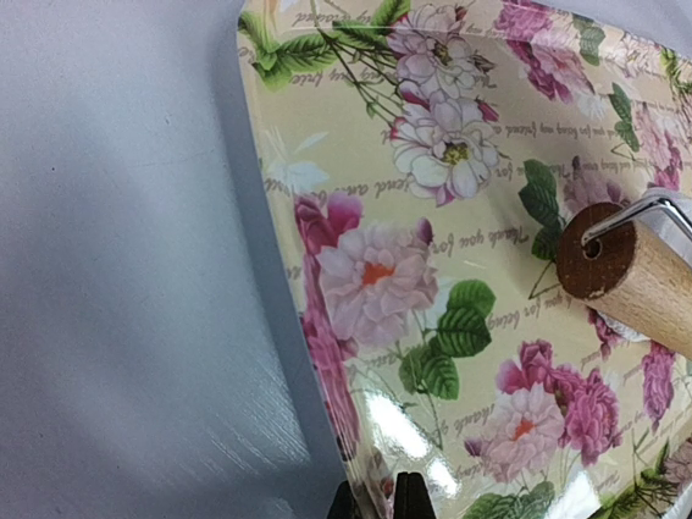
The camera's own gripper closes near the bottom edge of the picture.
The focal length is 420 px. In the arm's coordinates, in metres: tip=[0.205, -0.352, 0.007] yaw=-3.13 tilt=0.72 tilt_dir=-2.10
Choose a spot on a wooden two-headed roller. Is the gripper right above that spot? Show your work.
Wooden two-headed roller: at (627, 275)
Spot straight below the gripper: (380, 495)
Error right in the picture ≈ 0.056 m
Error up in the picture ≈ 0.054 m
Picture right, in the arm's axes = (cos(yaw), sin(yaw)) = (cos(-3.13), sin(-3.13)) = (-1.000, -0.012)
Picture up, in the arm's axes = (-sin(yaw), cos(yaw)) = (0.012, -1.000)
Move = error right · picture right + error up · picture up = 0.056 · (-1.000, -0.012) + 0.054 · (0.012, -1.000) = (-0.055, -0.055) m
Goal = tip + move = (0.205, -0.352) + (-0.055, -0.055) = (0.150, -0.407) m
Distance to move = √((-0.055)² + (-0.055)²) = 0.078 m
Lined up (within 0.02 m)? 0.078 ≥ 0.02, so no
